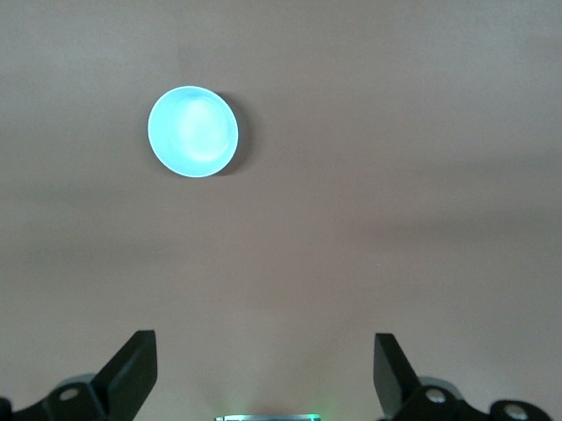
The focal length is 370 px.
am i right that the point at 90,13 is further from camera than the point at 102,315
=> no
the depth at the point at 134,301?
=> 63.1 centimeters
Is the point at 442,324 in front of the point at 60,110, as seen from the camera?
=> no
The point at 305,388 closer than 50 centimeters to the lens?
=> no
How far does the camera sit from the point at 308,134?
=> 53.2 centimeters
